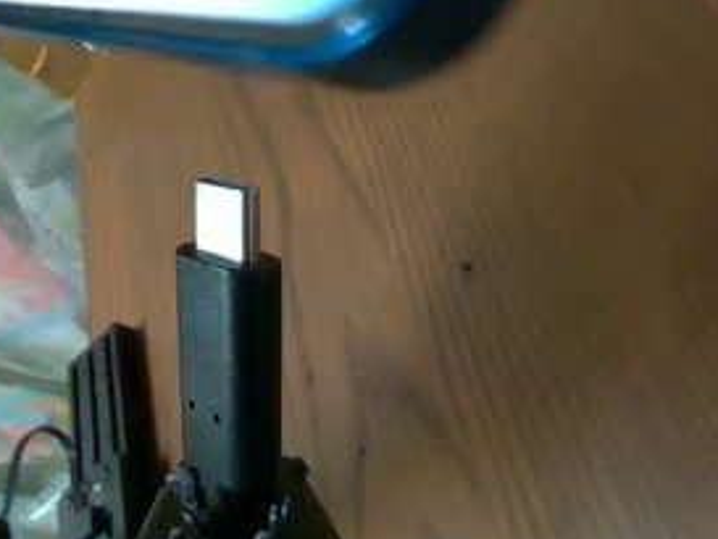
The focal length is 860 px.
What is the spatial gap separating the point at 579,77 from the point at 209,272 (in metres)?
0.355

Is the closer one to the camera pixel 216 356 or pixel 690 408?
pixel 216 356

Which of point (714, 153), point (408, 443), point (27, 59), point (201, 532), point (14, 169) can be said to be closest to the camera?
point (201, 532)

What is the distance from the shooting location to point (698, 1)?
0.381 meters

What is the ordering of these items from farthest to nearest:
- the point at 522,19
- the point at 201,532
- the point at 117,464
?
the point at 117,464, the point at 522,19, the point at 201,532

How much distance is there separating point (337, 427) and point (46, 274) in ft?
2.377

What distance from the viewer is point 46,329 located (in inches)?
44.13

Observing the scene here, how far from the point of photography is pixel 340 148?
0.506m

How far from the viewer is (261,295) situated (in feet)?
0.268

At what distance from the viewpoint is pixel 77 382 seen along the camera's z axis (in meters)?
0.587

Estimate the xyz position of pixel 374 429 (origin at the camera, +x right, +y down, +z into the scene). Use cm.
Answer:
(0.5, 7.6, 41.6)

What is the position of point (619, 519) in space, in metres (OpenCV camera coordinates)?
(0.090, 0.089, 0.327)

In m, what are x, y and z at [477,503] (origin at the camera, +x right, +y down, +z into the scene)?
(0.046, 0.096, 0.367)

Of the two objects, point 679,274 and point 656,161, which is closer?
point 679,274

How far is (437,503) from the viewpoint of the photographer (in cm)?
37.9

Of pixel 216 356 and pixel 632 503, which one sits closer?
pixel 216 356

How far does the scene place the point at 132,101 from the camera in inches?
28.52

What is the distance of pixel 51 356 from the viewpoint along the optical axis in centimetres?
116.8

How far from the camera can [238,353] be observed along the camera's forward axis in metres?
0.082

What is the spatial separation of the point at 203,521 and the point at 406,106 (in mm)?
414

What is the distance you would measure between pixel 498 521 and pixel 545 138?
6.75 inches

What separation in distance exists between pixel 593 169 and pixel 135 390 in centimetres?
31.8

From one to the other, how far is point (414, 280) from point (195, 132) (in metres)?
0.268
